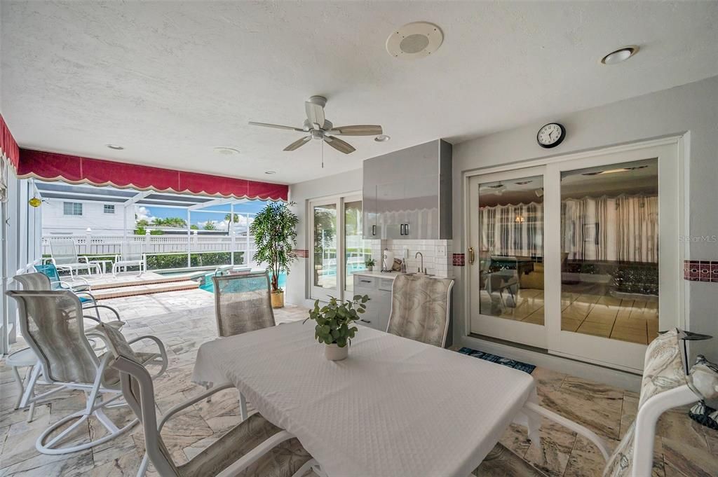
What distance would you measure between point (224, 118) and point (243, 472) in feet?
9.21

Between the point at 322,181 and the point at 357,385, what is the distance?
453cm

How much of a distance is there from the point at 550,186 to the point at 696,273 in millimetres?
1259

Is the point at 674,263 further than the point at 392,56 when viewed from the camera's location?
Yes

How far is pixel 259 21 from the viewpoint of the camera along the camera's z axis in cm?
160

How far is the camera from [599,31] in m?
1.66

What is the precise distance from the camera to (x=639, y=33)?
1673 millimetres

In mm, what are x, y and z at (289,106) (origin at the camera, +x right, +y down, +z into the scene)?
(-601, -1153, 2584)

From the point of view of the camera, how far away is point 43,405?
2.38 m

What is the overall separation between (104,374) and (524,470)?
2381 millimetres

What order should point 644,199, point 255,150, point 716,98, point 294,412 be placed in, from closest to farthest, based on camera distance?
point 294,412 < point 716,98 < point 644,199 < point 255,150

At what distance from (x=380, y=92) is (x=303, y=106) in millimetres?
697

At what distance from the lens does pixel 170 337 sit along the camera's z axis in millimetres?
3977

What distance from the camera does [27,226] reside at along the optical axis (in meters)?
5.08

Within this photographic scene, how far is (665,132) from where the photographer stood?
2324 millimetres

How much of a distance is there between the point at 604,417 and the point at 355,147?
344cm

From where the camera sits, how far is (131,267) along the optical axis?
9.87 metres

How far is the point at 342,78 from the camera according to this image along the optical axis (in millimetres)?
2154

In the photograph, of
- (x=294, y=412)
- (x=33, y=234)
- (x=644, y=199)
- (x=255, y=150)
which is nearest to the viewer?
(x=294, y=412)

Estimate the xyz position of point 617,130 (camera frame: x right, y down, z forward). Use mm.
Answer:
(2201, -920, 2529)

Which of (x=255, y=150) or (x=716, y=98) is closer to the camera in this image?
(x=716, y=98)

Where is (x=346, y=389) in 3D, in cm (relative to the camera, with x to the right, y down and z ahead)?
(-5, 65, 129)

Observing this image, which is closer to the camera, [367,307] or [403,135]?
[403,135]
